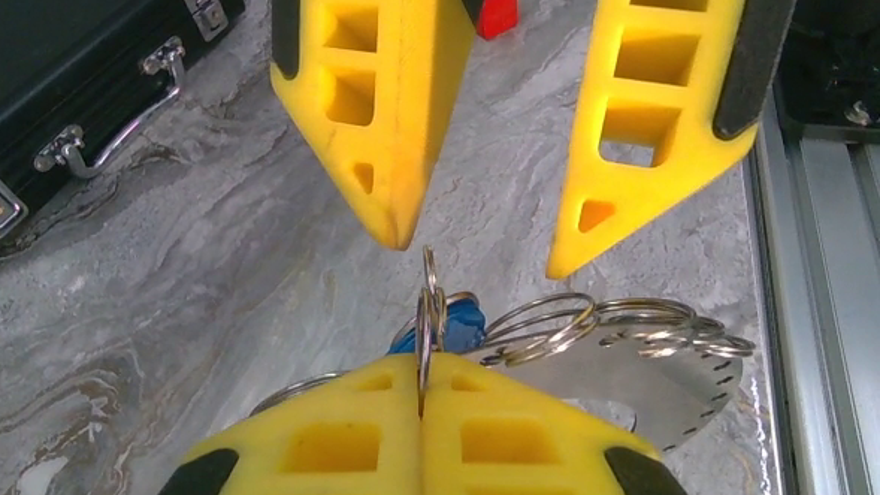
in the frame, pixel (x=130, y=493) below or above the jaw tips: below
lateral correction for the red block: right
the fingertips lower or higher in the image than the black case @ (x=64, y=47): lower
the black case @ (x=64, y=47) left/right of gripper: left
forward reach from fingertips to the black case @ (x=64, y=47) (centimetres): 29.3
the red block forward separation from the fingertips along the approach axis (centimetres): 34.4
